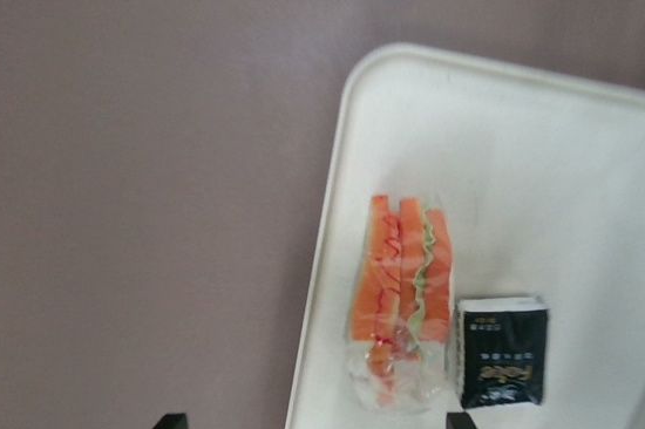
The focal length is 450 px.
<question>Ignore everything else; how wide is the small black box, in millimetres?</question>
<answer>54 mm.</answer>
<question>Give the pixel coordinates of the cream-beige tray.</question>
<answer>(556, 157)</answer>
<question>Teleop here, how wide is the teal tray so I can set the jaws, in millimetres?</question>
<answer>This photo doesn't show any teal tray.</answer>
